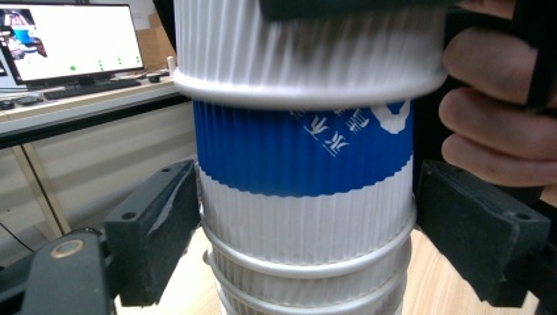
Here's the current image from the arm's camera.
1. Determine whether pixel [37, 19] is positioned farther from the camera than pixel [357, 230]. Answer yes or no.
yes
2. Does the lit monitor at pixel [71, 40] or pixel [501, 93] sit farther from the camera?
the lit monitor at pixel [71, 40]
3. Okay, pixel [17, 104] versus pixel [400, 158]: which one's closer to the camera?
pixel [400, 158]
4. What is the distance between the camera and pixel [277, 163] in metres?
about 0.075 metres
5. Find the distance between pixel [478, 30] and the camera. Give it in metres.
about 0.104 metres
6. Length of the straight line joining the lit monitor at pixel [71, 40] and pixel [357, 230] in metres?
about 1.844 metres
